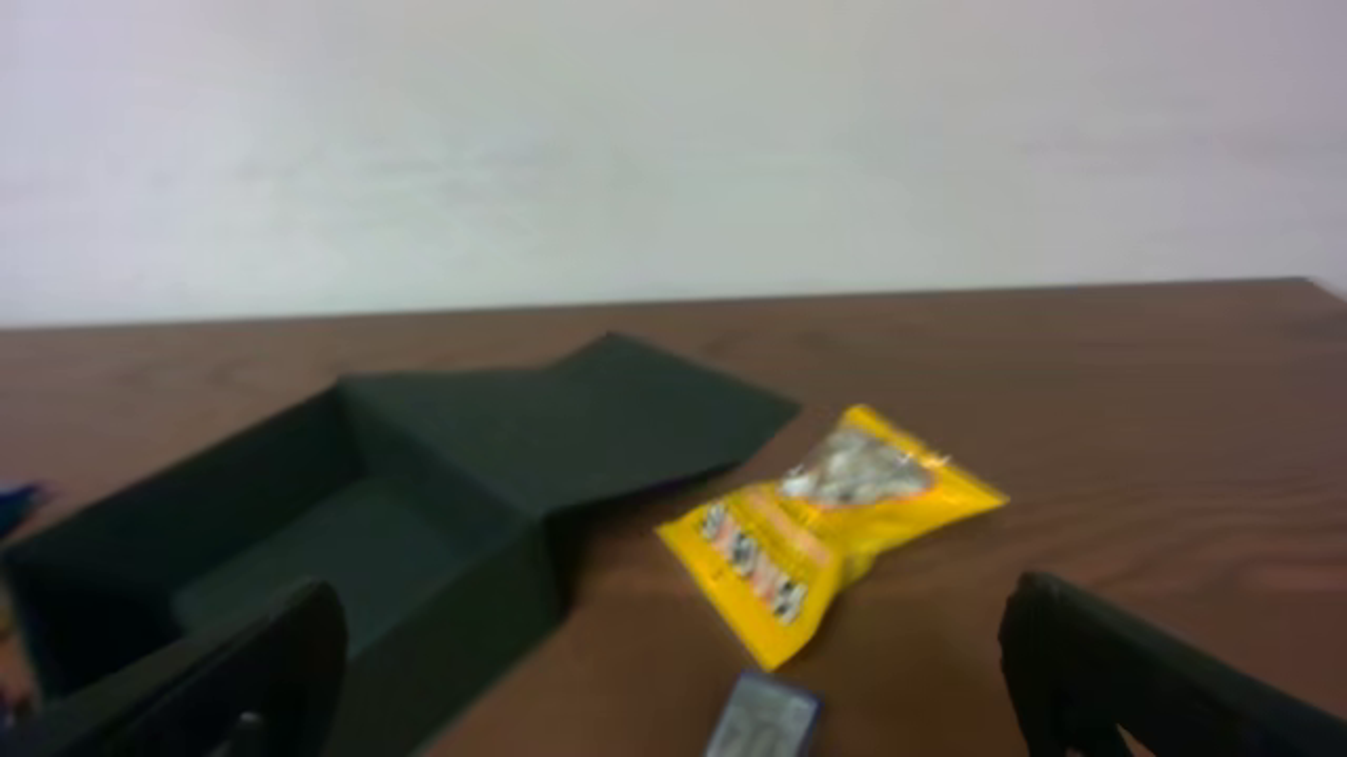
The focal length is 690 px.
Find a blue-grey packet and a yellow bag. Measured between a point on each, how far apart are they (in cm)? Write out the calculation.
Blue-grey packet: at (762, 722), depth ≈ 28.7 cm
Yellow bag: at (830, 524), depth ≈ 33.8 cm
Offset in the image plane ≈ 8.3 cm
Depth offset = 33.8 - 28.7 = 5.1 cm
Distance = √(offset in the image plane² + depth offset²) = √(8.3² + 5.1²) = 9.7 cm
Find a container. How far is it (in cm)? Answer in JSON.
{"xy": [400, 524], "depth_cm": 42.1}
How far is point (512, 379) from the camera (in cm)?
49.9
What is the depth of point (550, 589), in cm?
34.3
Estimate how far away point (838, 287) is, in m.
0.633
